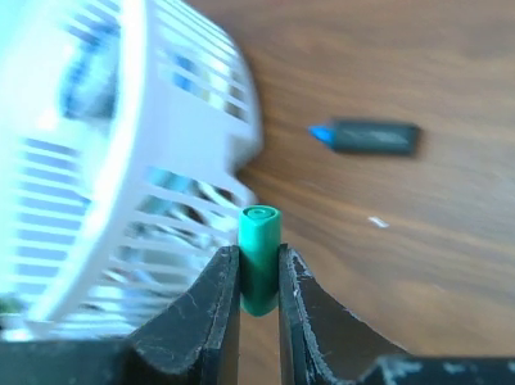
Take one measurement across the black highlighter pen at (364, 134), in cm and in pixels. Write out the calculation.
True span: about 2.5 cm
Edge pixels: (363, 153), (365, 121)
Span in the image = sqrt((365 - 363)^2 + (153 - 121)^2) = 32 px
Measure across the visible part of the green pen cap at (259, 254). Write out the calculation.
True span: about 3.1 cm
Edge pixels: (259, 205), (259, 315)
Span in the image = 315 - 205 = 110 px
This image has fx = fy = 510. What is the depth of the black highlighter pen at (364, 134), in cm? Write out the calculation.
Depth = focal length * true span / span in the image = 510 * 2.5 / 32 = 39.8 cm
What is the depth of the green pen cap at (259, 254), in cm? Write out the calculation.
Depth = focal length * true span / span in the image = 510 * 3.1 / 110 = 14.4 cm
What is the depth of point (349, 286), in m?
0.38
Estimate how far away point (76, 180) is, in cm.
65.9
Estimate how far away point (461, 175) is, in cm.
33.5
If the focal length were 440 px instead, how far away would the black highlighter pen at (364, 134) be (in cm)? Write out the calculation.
Depth = focal length * true span / span in the image = 440 * 2.5 / 32 = 34.4 cm
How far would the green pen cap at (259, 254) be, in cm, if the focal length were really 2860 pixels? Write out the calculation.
Depth = focal length * true span / span in the image = 2860 * 3.1 / 110 = 80.6 cm
